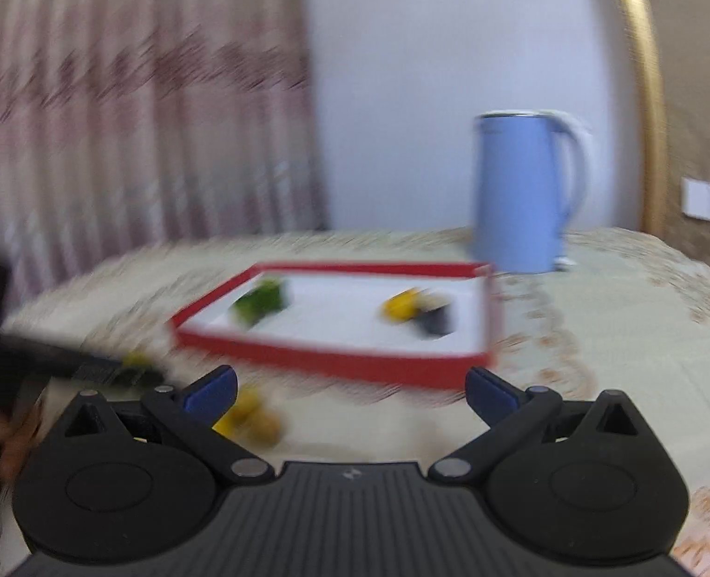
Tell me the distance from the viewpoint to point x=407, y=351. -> 30.0 cm
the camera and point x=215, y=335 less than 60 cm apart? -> yes
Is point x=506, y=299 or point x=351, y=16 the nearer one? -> point x=506, y=299
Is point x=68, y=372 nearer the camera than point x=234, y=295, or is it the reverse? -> point x=68, y=372
